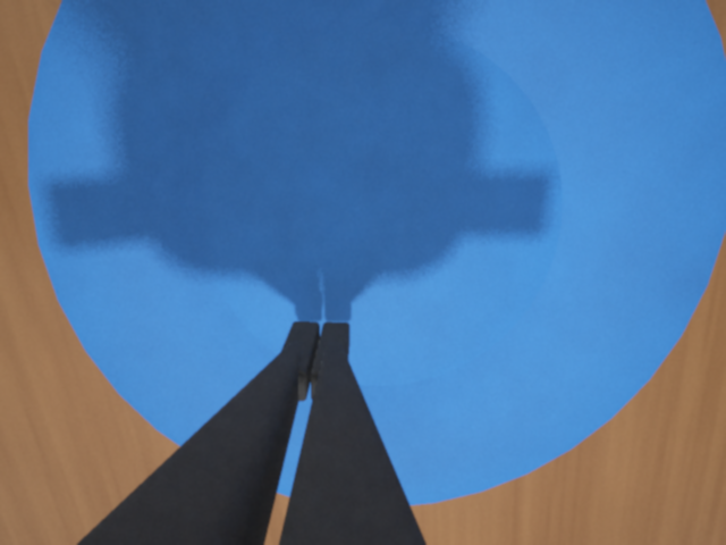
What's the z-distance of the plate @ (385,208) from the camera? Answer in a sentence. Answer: Measured from the camera, the plate @ (385,208) is 14.9 cm away.
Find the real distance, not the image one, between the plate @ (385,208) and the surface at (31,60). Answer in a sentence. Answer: A string stretched from the plate @ (385,208) to the surface at (31,60) would measure 12.6 cm.
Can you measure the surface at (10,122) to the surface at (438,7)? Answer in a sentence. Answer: The surface at (438,7) lies at a distance from the surface at (10,122) of about 14.7 cm.
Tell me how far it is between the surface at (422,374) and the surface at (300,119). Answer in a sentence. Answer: In the real scene, the surface at (422,374) and the surface at (300,119) are separated by 10.7 cm, point to point.
